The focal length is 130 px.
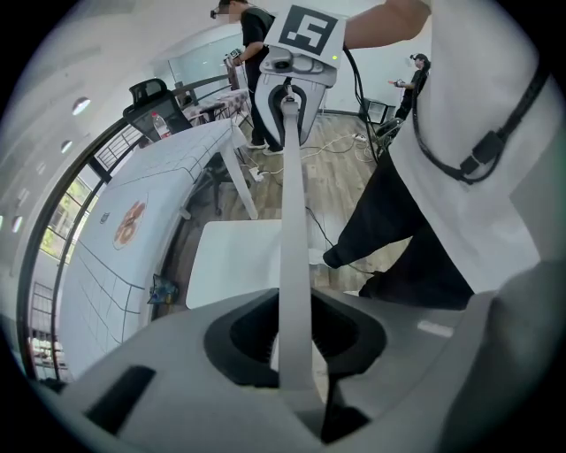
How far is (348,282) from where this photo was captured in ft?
2.674

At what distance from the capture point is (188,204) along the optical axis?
1.250 meters

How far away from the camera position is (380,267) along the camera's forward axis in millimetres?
845

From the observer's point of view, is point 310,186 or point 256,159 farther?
point 256,159

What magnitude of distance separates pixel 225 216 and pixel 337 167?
51.68 inches

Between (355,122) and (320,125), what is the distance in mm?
892

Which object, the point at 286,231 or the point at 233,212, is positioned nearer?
the point at 286,231

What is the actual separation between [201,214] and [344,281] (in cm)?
136.3

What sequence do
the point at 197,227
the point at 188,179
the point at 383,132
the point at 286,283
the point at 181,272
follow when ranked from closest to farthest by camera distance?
1. the point at 286,283
2. the point at 188,179
3. the point at 181,272
4. the point at 197,227
5. the point at 383,132

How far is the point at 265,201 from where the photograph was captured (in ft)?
3.975

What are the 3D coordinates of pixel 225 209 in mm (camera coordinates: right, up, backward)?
(-562, 151, -1192)

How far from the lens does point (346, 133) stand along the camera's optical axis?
191.0 cm

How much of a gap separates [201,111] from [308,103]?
1.309 metres

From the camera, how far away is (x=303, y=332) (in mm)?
70

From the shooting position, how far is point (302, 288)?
86 millimetres

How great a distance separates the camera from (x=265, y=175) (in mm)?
1396

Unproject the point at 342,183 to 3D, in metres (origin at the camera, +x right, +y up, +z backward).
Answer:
(0.584, 0.428, -1.279)

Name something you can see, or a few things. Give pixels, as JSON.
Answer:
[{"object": "rail", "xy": [294, 222]}]
